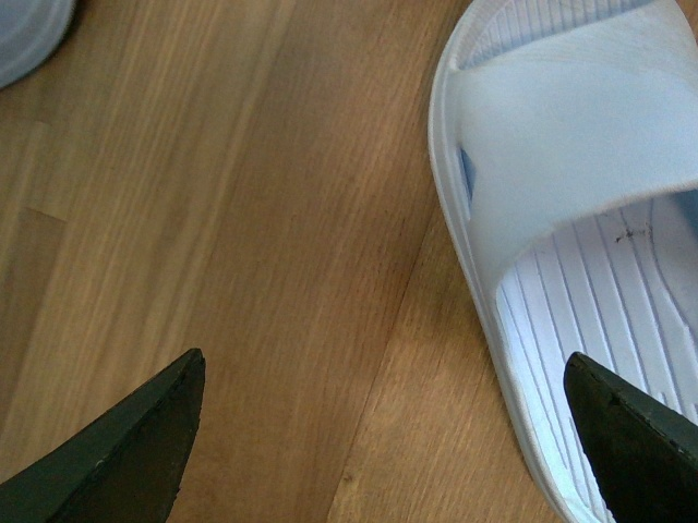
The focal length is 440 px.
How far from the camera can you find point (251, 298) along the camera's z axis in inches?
8.53

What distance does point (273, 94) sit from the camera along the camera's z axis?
0.217 m

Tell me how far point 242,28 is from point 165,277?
0.436 feet

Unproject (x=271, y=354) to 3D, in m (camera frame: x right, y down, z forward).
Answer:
(-0.039, 0.044, 0.215)

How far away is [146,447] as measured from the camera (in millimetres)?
75

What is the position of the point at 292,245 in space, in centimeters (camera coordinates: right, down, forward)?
(-2.8, -1.0, 21.4)

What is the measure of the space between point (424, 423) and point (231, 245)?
0.127m

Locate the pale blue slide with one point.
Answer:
[567,119]

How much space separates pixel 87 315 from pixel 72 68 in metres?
0.131

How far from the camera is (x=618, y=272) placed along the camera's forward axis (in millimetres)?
175

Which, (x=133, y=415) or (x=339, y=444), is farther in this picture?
(x=339, y=444)

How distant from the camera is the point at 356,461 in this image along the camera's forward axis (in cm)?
20.8

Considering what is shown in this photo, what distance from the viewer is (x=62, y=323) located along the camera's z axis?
8.92 inches

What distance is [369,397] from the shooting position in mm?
208

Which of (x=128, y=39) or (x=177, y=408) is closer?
(x=177, y=408)

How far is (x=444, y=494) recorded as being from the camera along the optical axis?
0.202 meters

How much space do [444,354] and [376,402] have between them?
0.040m
